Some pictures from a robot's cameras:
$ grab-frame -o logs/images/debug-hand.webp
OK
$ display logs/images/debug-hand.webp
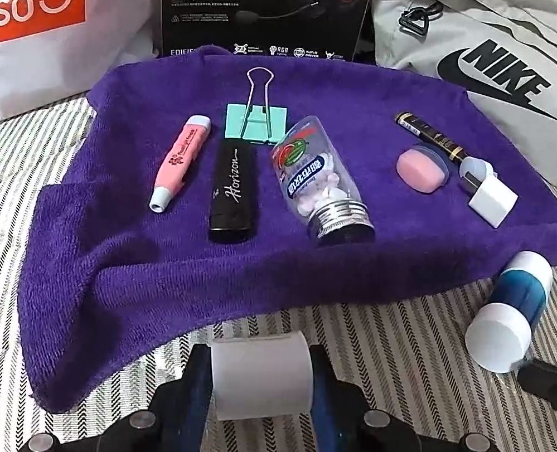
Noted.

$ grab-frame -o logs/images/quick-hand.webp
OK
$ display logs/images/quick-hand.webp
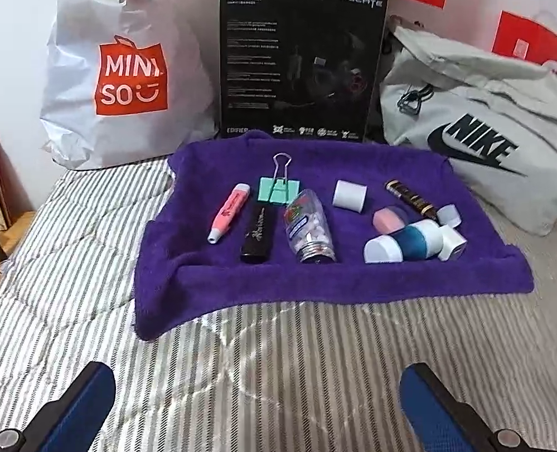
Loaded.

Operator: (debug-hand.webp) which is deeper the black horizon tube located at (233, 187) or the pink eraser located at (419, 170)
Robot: The pink eraser is deeper.
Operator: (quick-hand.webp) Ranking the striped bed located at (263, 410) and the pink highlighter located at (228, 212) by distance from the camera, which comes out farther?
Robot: The pink highlighter, I'd say.
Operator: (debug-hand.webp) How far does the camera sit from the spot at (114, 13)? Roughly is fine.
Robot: Looks like 23 cm.
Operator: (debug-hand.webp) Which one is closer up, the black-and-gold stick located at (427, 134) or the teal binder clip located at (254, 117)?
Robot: The nearer one is the teal binder clip.
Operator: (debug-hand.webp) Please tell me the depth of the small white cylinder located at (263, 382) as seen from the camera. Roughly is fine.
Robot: I'd say 10 cm.
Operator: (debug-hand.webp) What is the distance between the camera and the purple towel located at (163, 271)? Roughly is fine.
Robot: Roughly 12 cm from the viewpoint.
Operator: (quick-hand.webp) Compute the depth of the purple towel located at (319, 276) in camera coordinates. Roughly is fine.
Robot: 26 cm from the camera.
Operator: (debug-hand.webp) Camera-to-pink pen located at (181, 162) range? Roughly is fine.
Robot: Estimated at 19 cm.
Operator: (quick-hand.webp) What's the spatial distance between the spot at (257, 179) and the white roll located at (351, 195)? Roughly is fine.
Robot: I'd say 11 cm.
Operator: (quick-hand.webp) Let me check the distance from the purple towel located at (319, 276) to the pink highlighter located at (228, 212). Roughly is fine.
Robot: About 12 cm.
